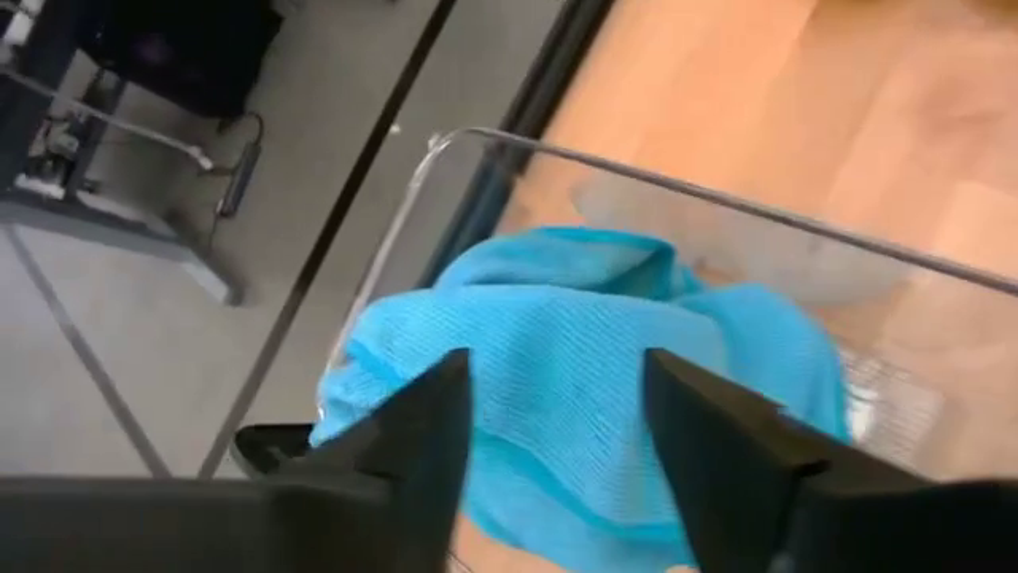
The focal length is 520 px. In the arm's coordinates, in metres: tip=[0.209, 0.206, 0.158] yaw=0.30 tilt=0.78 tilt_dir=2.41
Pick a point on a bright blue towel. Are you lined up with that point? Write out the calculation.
Bright blue towel: pixel (589, 358)
Going straight down, the gripper lands at: (594, 391)
Gap right in the image ≈ -0.001 m
Gap up in the image ≈ 0.009 m
Image right, in the arm's axes = (cos(yaw), sin(yaw)) = (cos(0.30), sin(0.30)) = (0.955, 0.296)
Image up, in the arm's axes = (-sin(yaw), cos(yaw)) = (-0.296, 0.955)
Move = gap right × image right + gap up × image up = -0.001 × (0.955, 0.296) + 0.009 × (-0.296, 0.955) = (-0.004, 0.008) m
Target = tip + move = (0.209, 0.206) + (-0.004, 0.008) = (0.205, 0.214) m
Distance to move = √((-0.004)² + 0.008²) = 0.009 m
Lined up (within 0.02 m)? 0.009 < 0.02, so yes
